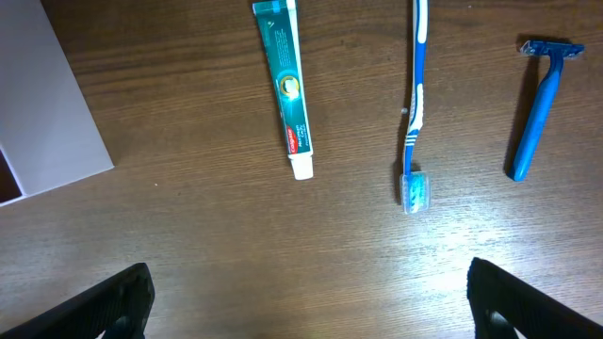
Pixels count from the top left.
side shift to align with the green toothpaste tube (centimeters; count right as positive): -2.0
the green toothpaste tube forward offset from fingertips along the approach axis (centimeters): 20.0
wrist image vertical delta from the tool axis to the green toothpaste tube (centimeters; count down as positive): -8.3
